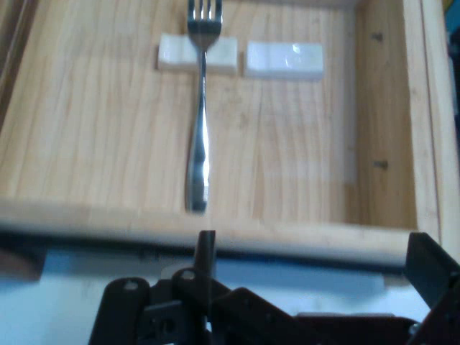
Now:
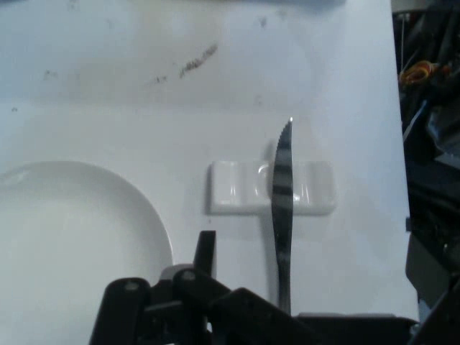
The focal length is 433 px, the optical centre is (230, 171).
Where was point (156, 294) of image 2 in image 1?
on the gripper
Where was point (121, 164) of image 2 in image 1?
out of view
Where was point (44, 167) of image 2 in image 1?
out of view
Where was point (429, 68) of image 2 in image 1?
out of view
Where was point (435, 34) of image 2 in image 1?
out of view
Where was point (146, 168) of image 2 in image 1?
out of view
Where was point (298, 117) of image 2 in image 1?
out of view
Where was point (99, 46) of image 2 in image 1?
out of view
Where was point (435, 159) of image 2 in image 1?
out of view
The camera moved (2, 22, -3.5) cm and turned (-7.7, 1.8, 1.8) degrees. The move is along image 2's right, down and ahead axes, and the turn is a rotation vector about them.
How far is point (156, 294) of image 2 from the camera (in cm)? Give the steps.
Same point in image 1: it moves with the camera, so can't triangulate
Depth ≈ 12.8 cm
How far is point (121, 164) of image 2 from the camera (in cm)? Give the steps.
Same point in image 1: out of view, so can't triangulate
Depth ≈ 36.9 cm
